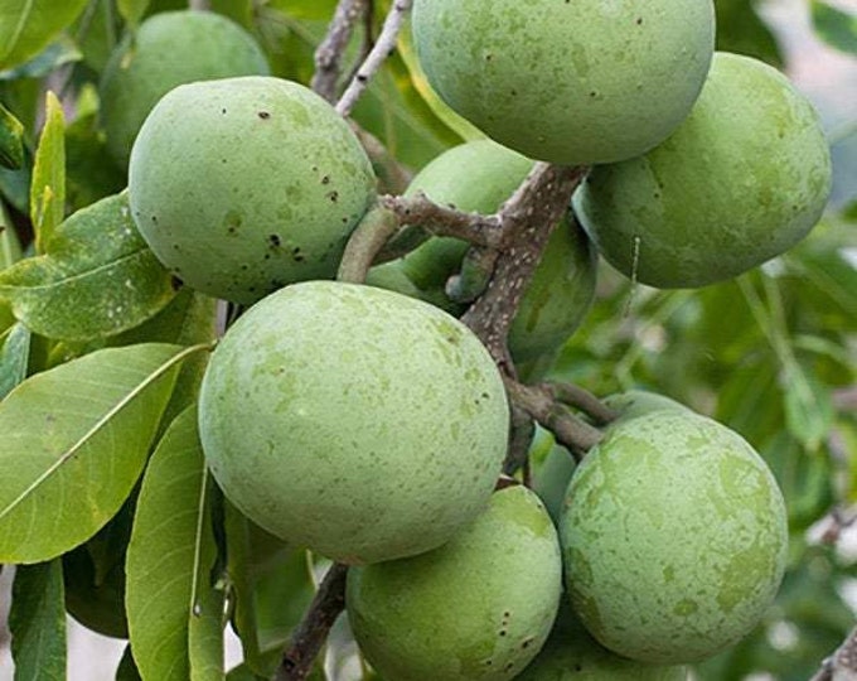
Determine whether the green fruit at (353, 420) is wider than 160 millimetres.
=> no
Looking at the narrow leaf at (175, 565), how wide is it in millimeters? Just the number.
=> 23
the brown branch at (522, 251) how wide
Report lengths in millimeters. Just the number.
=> 11
